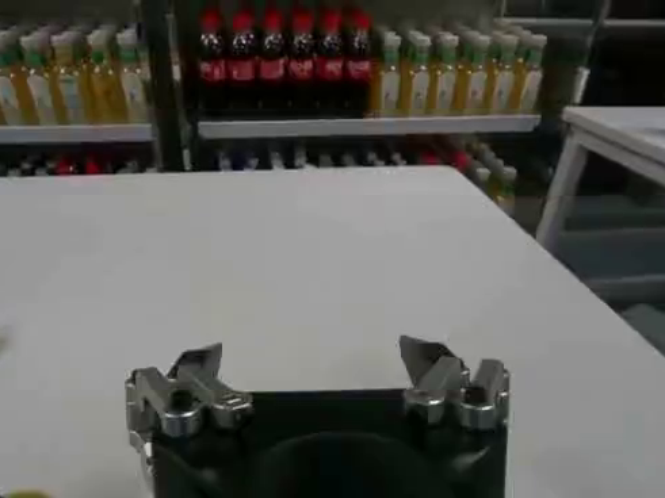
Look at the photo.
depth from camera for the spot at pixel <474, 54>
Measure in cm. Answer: The camera's distance to the spot at pixel <474, 54> comes out to 113.7 cm.
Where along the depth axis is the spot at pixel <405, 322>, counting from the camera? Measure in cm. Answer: The estimated depth of the spot at pixel <405, 322> from the camera is 37.9 cm.
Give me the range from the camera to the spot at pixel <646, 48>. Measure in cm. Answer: From the viewpoint of this photo, the spot at pixel <646, 48> is 198.9 cm away.
